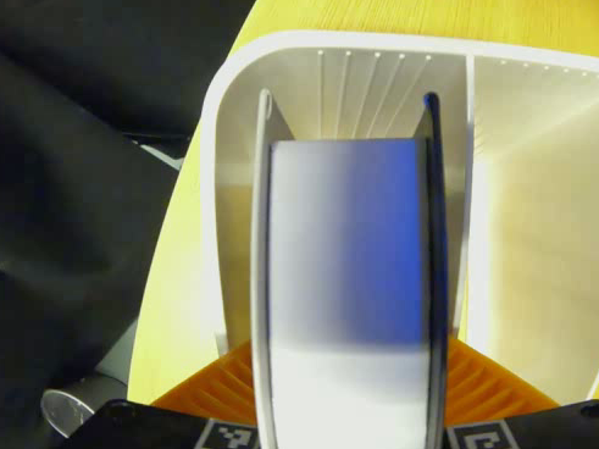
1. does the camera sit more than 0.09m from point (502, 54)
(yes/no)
Yes
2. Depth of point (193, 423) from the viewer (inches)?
3.2in
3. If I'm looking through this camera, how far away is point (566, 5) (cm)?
31.3cm
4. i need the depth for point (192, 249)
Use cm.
30.0cm
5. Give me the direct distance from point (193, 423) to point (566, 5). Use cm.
53.8cm
